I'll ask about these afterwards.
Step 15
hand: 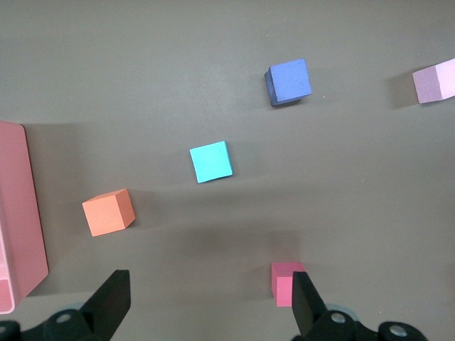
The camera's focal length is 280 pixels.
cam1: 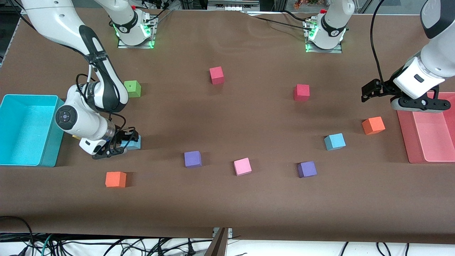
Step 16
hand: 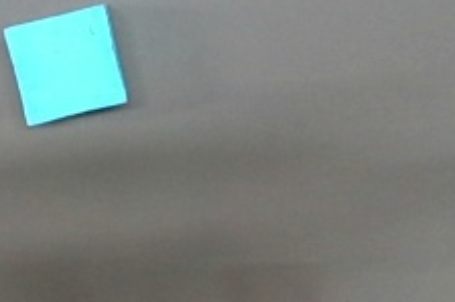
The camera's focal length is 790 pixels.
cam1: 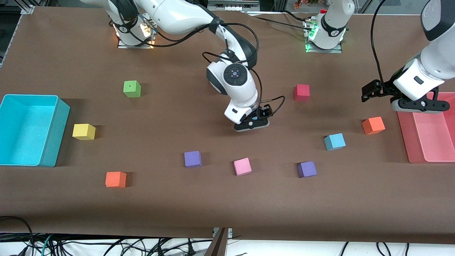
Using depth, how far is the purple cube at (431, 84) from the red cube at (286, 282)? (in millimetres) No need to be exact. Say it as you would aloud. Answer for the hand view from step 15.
Four hundred thirty-three millimetres.
